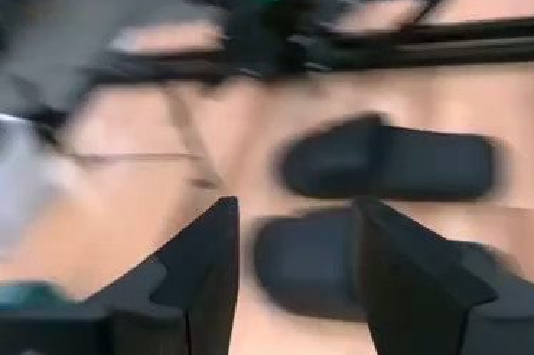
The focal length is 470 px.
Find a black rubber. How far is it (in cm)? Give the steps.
Position in the image: (364, 158)
Edges: (285, 154), (495, 159)
Apparent span = sqrt((495 - 285)**2 + (159 - 154)**2) = 210 px
Physical span ~ 22.1 cm
Distance from the camera = focal length * physical span / apparent span = 470 * 22.1 / 210 = 49.5 cm
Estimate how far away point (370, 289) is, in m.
0.091
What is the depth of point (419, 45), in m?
0.655
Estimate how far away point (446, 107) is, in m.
0.571
